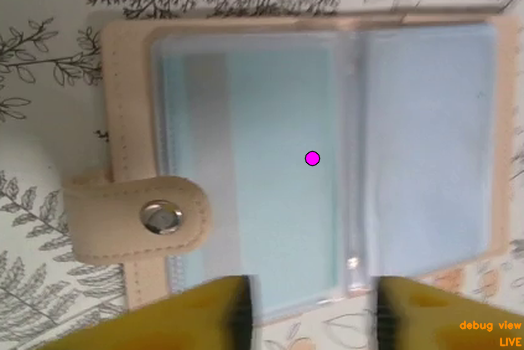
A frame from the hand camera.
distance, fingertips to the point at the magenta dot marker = 7 cm
